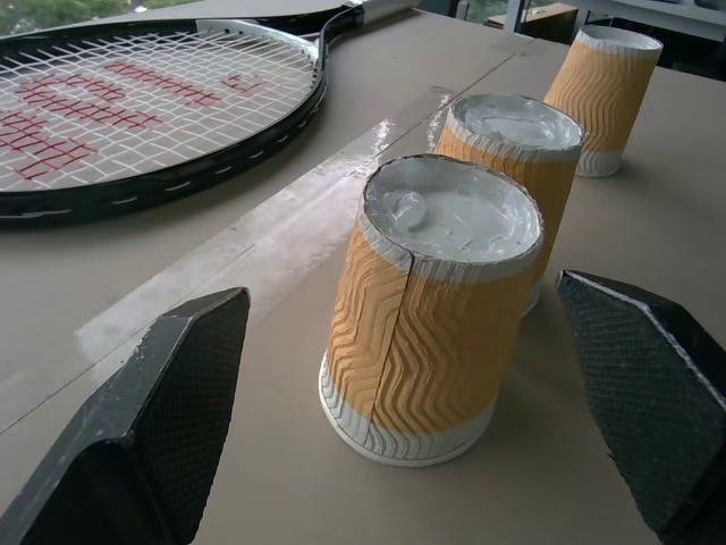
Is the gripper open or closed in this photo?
It is open
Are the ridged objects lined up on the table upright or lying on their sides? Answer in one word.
Upright
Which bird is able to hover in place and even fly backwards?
The hummingbird
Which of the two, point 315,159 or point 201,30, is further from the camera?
point 201,30
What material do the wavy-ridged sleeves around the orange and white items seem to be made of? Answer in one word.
Paper
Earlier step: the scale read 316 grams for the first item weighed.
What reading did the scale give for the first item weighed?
The scale read 316 grams.
